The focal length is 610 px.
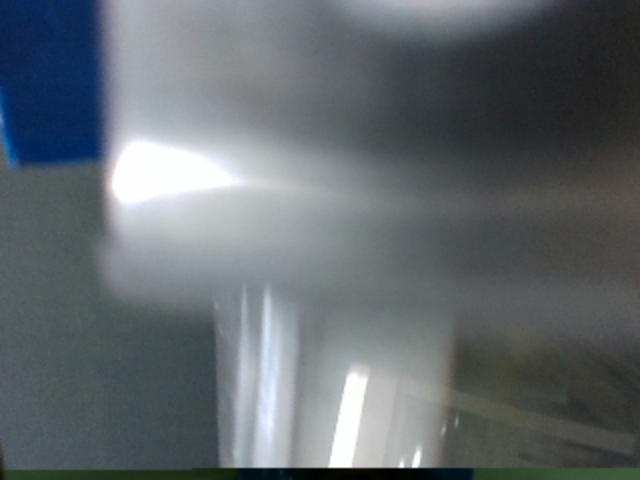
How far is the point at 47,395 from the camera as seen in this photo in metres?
0.531

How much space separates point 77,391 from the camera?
0.534 metres

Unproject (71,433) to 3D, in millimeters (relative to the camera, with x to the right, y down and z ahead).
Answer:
(-233, 175, 555)

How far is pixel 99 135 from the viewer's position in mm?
115

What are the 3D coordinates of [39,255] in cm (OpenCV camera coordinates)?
(-22.0, 1.2, 46.6)

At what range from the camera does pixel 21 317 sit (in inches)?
19.36

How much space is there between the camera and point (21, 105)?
0.110 meters

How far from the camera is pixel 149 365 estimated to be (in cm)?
53.0

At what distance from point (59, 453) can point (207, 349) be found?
0.577ft

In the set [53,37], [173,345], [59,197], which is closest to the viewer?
[53,37]

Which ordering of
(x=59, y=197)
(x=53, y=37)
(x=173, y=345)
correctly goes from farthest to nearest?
(x=173, y=345) → (x=59, y=197) → (x=53, y=37)

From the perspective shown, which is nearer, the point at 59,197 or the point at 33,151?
the point at 33,151

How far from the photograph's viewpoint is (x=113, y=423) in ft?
1.823

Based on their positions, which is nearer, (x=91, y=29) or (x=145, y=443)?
(x=91, y=29)

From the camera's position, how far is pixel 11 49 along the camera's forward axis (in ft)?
0.333

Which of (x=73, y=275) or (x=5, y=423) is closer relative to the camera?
(x=73, y=275)

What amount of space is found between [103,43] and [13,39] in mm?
14

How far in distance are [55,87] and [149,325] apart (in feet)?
1.400

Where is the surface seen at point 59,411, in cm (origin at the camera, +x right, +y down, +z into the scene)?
(-23.8, 15.1, 54.1)

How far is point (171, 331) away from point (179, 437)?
0.123 meters

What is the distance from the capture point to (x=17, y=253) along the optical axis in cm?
46.3

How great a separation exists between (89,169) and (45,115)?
1.139 feet

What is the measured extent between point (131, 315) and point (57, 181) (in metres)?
0.126
